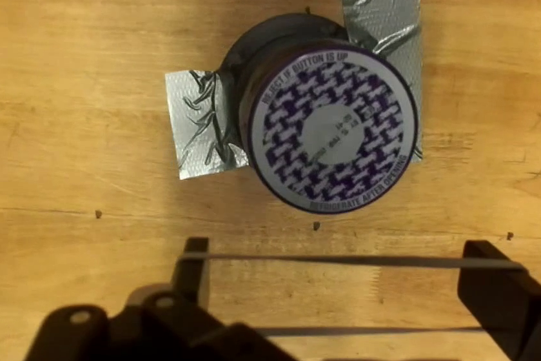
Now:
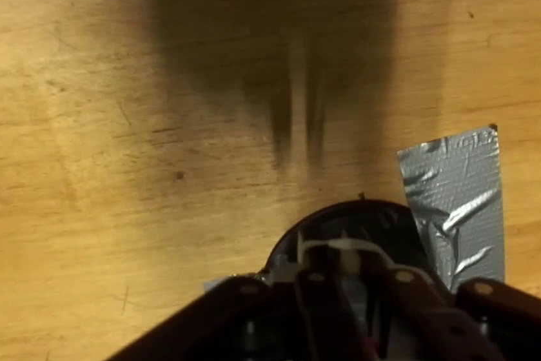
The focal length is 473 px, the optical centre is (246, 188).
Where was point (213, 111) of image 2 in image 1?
out of view
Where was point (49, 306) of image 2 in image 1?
[29, 73]
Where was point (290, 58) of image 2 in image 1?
out of view
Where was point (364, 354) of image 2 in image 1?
on the gripper
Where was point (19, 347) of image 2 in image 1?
out of view
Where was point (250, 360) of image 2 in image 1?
on the gripper
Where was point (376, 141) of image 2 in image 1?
out of view
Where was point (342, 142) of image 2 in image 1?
out of view
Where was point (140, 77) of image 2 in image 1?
out of view
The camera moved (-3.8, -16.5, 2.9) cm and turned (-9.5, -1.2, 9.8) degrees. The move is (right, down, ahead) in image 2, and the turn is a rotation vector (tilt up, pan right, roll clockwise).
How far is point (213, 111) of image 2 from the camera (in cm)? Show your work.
In image 1: out of view, so can't triangulate
Estimated depth ~ 21.6 cm
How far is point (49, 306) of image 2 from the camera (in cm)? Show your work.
In image 1: (29, 73)
Lens distortion: small
With the camera's turn undone = (29, 73) rotated by (9.5, 1.2, -9.8) degrees = (7, 28)
Parallax in y = 28 - 306 = -278 px
Pixels from centre = 28 - 188 = -160 px
Depth = (focal length * move down - pixels from centre * move ahead) / parallax = (473 * (-16.5) - (-160) * 2.9) / (-278) = (-7804.5 - (-464)) / (-278) = -7340.5 / (-278) = 26.4 cm
